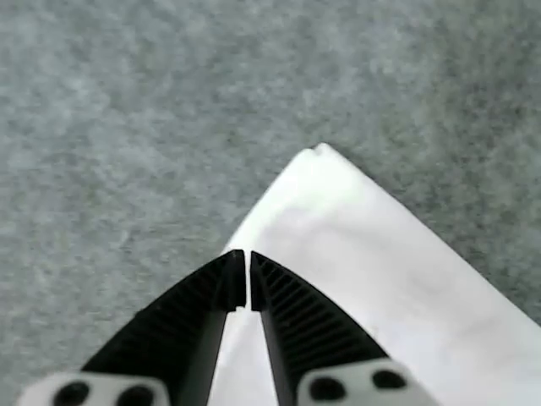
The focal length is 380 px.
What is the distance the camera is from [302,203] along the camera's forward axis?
0.140 m

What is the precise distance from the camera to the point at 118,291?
14.8cm

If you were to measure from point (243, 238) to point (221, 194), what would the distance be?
0.019 m

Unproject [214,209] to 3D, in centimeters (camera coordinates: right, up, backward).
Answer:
(-1.7, -0.4, -13.9)

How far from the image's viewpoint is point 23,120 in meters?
0.126

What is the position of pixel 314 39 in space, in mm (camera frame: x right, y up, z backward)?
(17, 51, -123)

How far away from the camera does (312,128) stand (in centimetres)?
13.2

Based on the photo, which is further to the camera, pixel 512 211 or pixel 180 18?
pixel 512 211

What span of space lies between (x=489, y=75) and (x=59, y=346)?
18.8cm

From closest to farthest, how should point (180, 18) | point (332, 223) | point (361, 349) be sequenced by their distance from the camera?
point (361, 349) → point (180, 18) → point (332, 223)

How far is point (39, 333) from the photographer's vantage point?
15.2 centimetres

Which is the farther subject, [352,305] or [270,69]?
[352,305]

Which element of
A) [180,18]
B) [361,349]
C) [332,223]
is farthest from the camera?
[332,223]

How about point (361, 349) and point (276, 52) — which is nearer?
point (361, 349)

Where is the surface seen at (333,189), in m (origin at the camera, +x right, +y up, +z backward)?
(0.026, 0.003, -0.139)

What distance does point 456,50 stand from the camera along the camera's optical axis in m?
0.127

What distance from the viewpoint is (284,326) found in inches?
3.71

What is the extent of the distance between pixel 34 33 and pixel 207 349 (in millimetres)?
107

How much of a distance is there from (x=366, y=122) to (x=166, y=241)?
0.273 ft

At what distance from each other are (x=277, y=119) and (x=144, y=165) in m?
0.048

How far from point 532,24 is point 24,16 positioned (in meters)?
0.161

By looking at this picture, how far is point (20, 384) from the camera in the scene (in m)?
0.159

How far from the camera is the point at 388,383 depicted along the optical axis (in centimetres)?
7.5
